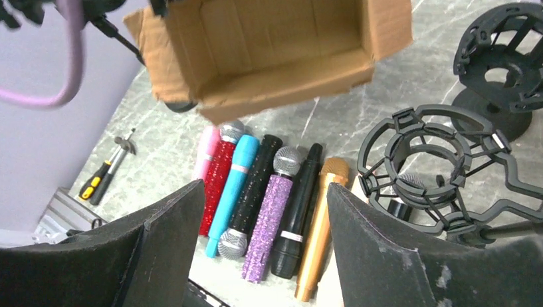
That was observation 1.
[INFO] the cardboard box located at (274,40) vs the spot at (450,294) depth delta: 42 cm.
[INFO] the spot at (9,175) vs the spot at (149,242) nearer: The spot at (149,242).
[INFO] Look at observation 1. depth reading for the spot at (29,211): 69 cm.
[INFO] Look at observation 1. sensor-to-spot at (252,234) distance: 52 cm.
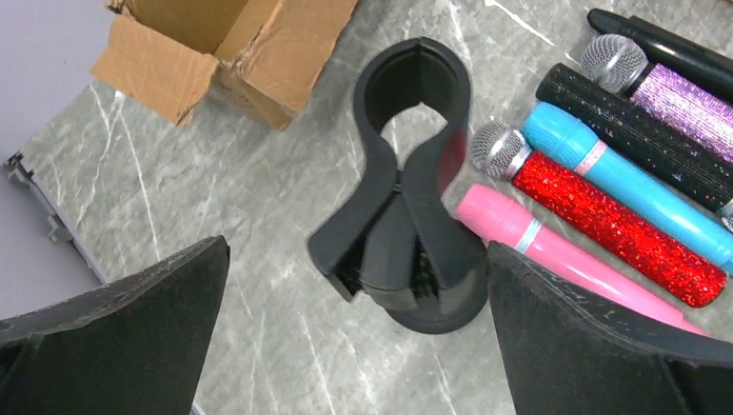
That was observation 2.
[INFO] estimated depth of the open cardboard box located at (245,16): 53 cm.
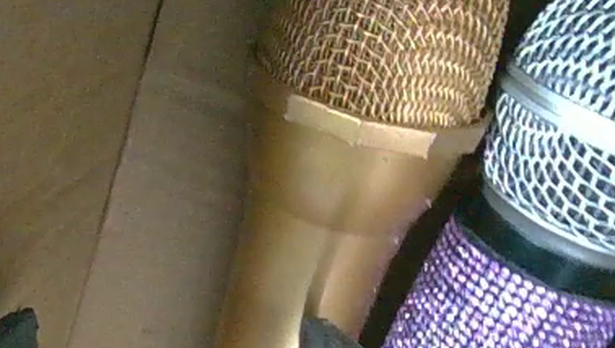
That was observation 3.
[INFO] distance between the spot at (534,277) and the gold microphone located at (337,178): 5 cm.
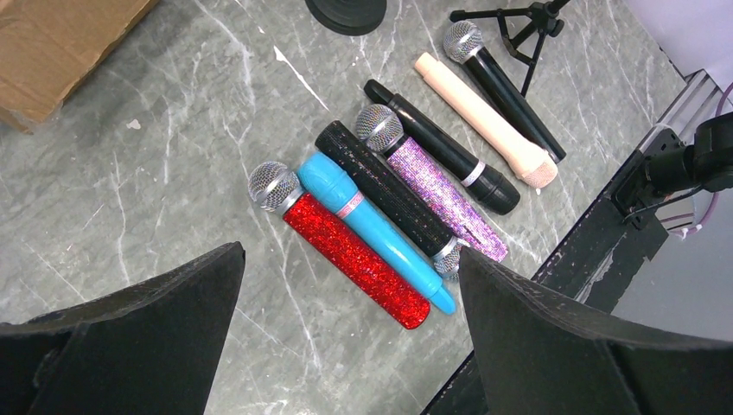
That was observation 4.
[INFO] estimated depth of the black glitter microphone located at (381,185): 41 cm.
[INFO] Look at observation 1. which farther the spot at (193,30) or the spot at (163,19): The spot at (193,30).
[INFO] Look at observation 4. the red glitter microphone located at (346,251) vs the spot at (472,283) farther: The red glitter microphone located at (346,251).
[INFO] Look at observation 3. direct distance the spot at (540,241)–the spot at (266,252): 6 cm.
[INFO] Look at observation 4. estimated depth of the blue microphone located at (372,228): 40 cm.
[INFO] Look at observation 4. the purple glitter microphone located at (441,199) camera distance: 43 cm.
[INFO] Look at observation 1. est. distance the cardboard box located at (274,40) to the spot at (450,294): 47 cm.
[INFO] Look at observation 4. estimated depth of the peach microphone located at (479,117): 48 cm.
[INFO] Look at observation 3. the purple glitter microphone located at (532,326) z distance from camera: 15 cm.
